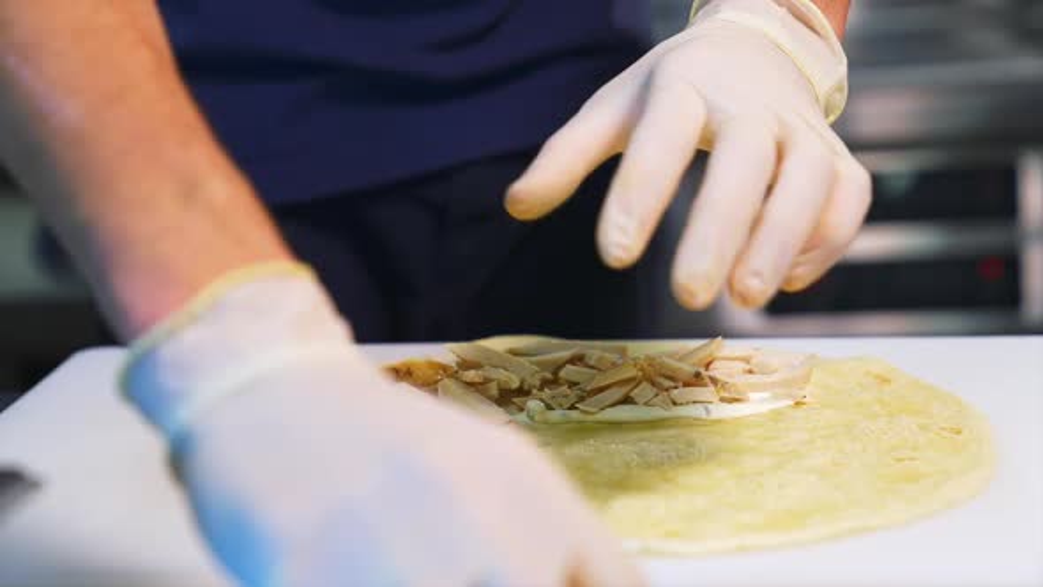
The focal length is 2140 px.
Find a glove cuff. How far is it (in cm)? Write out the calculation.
Location: (230, 342)
Endpoints: (126, 396), (324, 292)
Size in the image = √((324 − 126)² + (396 − 292)²) = 224 px
Real size ≈ 7.4 cm
Depth = focal length × real size / size in the image = 2140 × 7.4 / 224 = 70.7 cm
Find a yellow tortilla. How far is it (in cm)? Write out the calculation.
Location: (782, 464)
Endpoints: (584, 488), (990, 442)
Size in the image = √((990 − 584)² + (488 − 442)²) = 409 px
Real size ≈ 17.2 cm
Depth = focal length × real size / size in the image = 2140 × 17.2 / 409 = 90.0 cm
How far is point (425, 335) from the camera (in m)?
1.138
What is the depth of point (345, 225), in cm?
109.1
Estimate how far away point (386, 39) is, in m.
1.066
